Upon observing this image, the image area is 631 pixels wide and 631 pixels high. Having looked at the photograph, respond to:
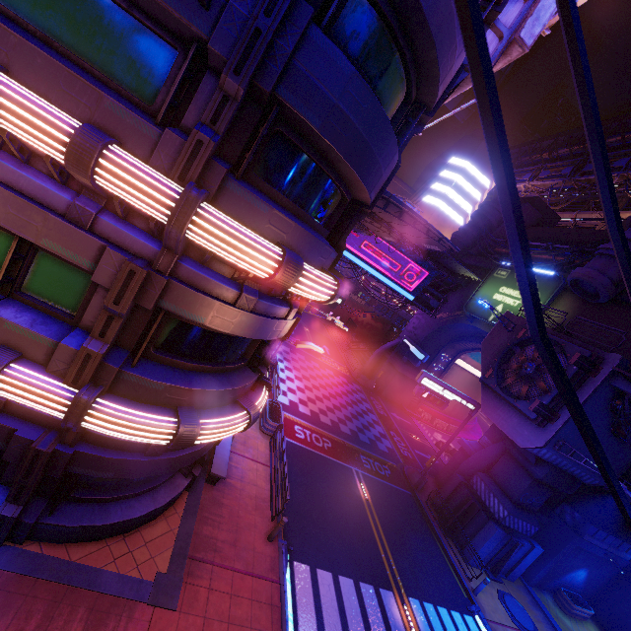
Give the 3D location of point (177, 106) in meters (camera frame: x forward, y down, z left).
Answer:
(6.02, -3.98, 2.62)

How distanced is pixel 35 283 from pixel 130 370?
8.89ft

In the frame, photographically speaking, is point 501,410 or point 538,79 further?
point 538,79

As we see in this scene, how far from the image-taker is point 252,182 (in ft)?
22.0

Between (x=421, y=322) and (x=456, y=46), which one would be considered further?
(x=421, y=322)

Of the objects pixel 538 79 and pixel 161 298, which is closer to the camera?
pixel 161 298

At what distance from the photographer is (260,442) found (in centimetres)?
1641

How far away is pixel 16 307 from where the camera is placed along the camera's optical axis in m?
6.54

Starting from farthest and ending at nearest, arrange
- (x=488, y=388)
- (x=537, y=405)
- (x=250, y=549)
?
(x=488, y=388) > (x=537, y=405) > (x=250, y=549)

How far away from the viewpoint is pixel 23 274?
260 inches

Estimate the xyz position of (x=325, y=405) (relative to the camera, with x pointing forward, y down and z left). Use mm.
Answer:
(25516, 7296, -837)

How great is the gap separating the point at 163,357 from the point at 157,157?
438cm

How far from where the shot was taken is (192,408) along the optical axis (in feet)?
26.3

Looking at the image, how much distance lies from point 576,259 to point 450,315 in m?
12.4

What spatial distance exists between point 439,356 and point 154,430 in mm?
34323

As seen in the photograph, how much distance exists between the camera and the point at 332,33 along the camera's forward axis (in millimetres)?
6332

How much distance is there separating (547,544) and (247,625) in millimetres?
19600

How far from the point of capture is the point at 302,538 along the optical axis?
42.2ft

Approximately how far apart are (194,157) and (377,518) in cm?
1844

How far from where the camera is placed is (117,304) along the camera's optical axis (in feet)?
20.4

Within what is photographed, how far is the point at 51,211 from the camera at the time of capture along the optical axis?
5.95 meters

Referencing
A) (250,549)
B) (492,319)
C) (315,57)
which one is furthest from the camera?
(492,319)

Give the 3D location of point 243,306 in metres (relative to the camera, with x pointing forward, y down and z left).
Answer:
(7.46, -0.22, 1.71)
